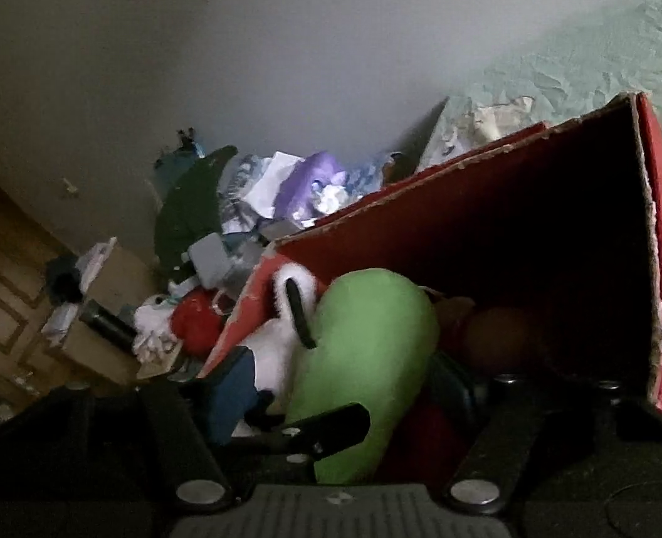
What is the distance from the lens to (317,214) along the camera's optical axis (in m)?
0.71

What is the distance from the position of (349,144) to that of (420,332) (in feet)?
2.11

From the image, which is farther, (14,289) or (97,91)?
(14,289)

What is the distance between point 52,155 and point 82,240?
26.66 inches

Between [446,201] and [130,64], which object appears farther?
[130,64]

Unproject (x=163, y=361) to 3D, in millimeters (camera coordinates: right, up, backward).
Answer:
(-322, -180, -852)

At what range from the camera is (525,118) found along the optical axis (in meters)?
0.45

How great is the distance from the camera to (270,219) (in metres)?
0.72

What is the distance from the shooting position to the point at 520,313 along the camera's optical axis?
0.24 metres

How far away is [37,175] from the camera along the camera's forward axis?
1602 millimetres

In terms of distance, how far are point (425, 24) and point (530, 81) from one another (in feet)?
0.59

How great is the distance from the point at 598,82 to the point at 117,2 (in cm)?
84.3

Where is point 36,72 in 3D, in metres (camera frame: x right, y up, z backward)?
(-0.825, 0.531, -1.028)

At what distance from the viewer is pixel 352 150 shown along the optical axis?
84.6cm

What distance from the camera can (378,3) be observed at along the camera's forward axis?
0.58 metres

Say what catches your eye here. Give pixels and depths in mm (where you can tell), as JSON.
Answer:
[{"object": "green plush", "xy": [366, 348], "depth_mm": 238}, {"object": "white plush", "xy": [273, 343]}]

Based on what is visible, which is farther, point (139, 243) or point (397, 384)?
point (139, 243)

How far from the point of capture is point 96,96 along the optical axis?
3.333 ft
